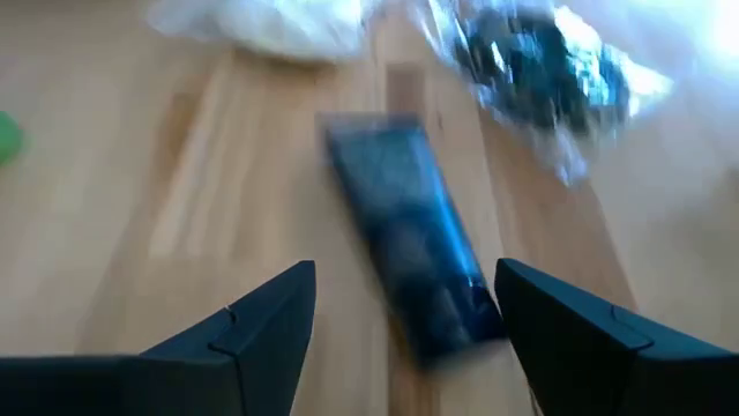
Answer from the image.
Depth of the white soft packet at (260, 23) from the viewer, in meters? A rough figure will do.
0.18 meters
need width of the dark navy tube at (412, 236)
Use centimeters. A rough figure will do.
3 centimeters
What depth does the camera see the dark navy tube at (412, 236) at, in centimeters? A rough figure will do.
12 centimeters
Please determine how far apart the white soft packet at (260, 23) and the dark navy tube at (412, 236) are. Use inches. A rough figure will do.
5 inches
